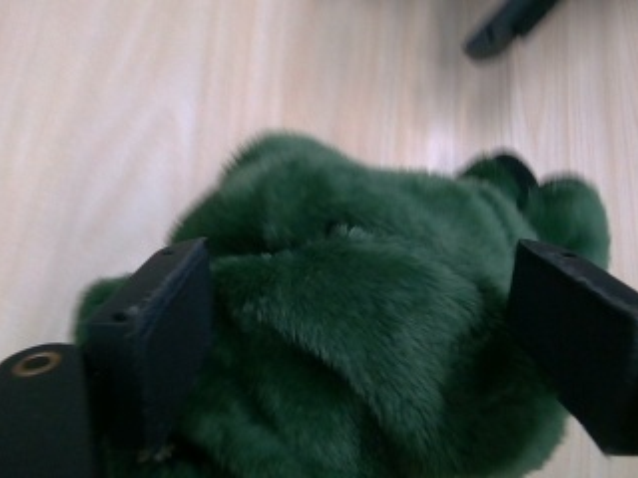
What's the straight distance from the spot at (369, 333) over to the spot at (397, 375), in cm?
1.1 cm.

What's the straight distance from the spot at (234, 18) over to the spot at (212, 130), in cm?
6.4 cm.

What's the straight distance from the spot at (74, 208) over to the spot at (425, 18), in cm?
19.1 cm.

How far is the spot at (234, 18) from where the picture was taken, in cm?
21.3 cm.

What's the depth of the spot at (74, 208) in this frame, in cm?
17.7 cm.

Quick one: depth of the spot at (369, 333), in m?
0.097 m.

